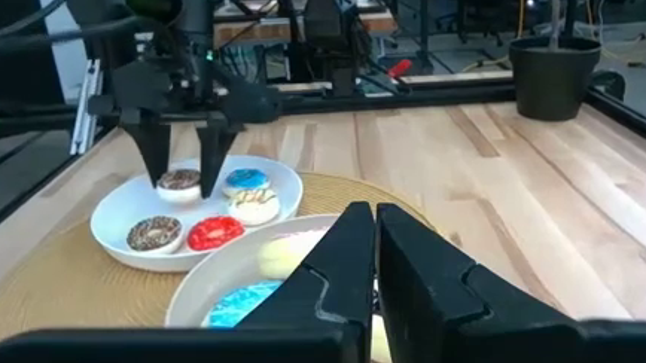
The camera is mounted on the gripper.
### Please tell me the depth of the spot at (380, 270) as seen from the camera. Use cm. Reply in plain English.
The camera depth at the spot at (380, 270) is 9.4 centimetres.

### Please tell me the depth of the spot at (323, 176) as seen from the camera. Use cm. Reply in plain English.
The camera depth at the spot at (323, 176) is 54.8 centimetres.

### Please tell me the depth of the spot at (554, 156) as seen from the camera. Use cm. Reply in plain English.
The camera depth at the spot at (554, 156) is 54.8 centimetres.

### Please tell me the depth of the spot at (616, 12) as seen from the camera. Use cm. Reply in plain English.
The camera depth at the spot at (616, 12) is 397.0 centimetres.

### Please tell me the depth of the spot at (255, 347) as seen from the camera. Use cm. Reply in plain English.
The camera depth at the spot at (255, 347) is 3.5 centimetres.

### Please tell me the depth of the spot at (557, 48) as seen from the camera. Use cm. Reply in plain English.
The camera depth at the spot at (557, 48) is 65.9 centimetres.

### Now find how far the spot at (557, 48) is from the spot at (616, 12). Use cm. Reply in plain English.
The 3D distance between the spot at (616, 12) and the spot at (557, 48) comes to 416.2 centimetres.

